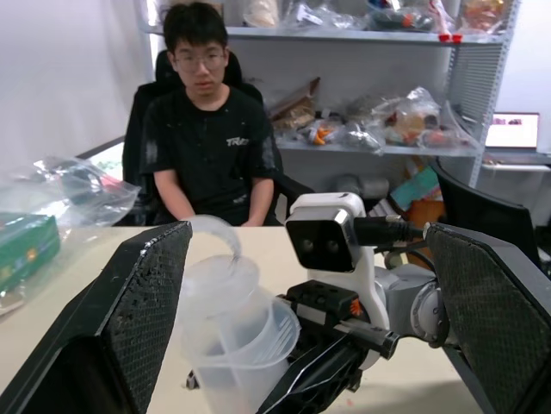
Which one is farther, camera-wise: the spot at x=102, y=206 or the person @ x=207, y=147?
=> The person @ x=207, y=147, it's more distant.
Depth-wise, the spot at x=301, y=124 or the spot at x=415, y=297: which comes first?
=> The spot at x=415, y=297 is closer to the camera.
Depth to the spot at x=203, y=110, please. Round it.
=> Around 105 cm.
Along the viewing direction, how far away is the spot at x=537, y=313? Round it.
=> Roughly 6 cm.
